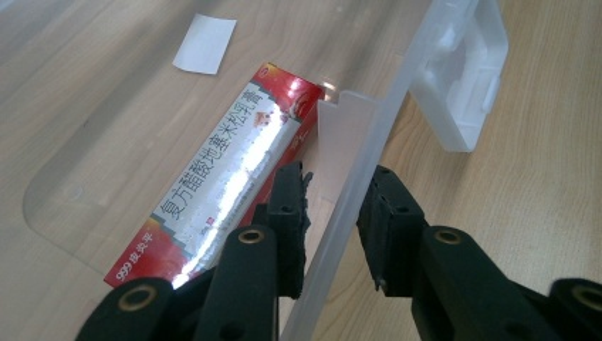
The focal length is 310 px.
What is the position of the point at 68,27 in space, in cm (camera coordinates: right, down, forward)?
(-18.1, -11.1, 23.7)

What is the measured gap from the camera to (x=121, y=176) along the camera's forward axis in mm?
190

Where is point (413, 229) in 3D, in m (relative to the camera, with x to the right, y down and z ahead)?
(0.027, 0.014, 0.075)

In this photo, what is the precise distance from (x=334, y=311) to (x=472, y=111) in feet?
0.38

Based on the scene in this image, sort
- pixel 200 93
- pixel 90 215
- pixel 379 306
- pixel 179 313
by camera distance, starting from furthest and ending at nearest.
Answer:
pixel 200 93 → pixel 90 215 → pixel 379 306 → pixel 179 313

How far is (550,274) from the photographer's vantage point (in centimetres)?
16.5

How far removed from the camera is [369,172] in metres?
0.09

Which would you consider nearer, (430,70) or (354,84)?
(430,70)

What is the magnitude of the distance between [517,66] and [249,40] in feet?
0.64

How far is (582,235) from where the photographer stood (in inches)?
6.80

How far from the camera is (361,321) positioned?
15.7 cm

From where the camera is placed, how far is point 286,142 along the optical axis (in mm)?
171

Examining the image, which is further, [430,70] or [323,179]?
[323,179]

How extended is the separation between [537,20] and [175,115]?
0.28 metres

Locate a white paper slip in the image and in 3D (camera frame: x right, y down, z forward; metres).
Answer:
(206, 43), at (-0.071, -0.096, 0.231)

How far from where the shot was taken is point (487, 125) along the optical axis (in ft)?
0.66

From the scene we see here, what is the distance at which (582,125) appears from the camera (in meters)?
0.20

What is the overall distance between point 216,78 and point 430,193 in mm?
162
